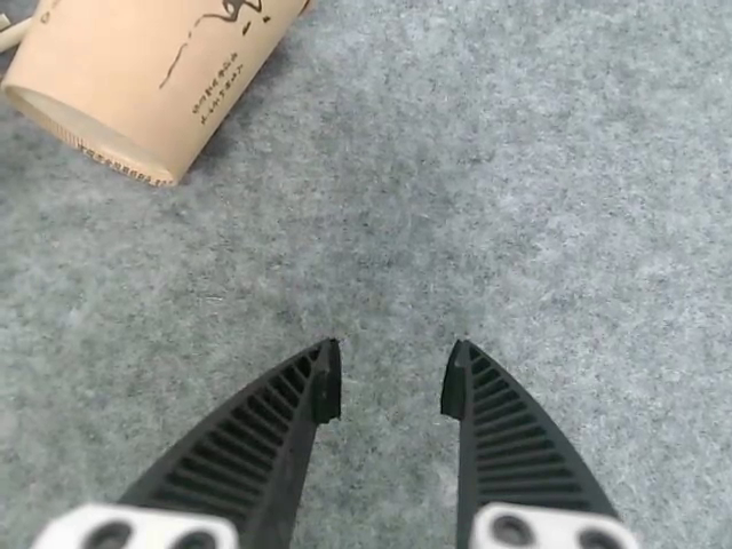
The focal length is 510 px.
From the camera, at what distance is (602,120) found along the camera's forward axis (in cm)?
21.2

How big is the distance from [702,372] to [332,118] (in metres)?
0.163

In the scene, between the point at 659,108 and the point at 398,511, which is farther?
the point at 659,108

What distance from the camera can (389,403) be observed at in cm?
16.7

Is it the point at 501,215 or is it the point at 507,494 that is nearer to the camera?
the point at 507,494

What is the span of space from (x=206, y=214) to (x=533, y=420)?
0.429ft

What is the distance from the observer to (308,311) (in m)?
0.175

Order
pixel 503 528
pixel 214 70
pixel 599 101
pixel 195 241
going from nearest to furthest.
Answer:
pixel 503 528
pixel 214 70
pixel 195 241
pixel 599 101

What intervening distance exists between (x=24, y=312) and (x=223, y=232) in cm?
6.7

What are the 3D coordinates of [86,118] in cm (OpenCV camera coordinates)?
(-8.0, -4.3, 14.2)

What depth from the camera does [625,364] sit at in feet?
0.586

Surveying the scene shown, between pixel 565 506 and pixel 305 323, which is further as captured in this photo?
pixel 305 323

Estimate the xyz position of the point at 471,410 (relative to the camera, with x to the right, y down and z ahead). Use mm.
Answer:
(21, 29, 112)

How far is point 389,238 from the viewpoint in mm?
186

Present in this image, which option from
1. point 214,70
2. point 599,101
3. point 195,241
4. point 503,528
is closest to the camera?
point 503,528

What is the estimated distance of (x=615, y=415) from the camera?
0.566 feet

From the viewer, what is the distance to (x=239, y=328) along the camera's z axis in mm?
171

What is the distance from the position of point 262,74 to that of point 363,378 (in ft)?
0.412

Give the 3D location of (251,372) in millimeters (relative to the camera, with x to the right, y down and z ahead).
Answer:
(-40, 31, 166)

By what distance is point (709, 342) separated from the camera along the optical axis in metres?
0.184

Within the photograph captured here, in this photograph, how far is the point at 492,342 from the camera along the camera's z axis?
0.177m

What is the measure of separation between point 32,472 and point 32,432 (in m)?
0.012

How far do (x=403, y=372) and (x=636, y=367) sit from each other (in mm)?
81
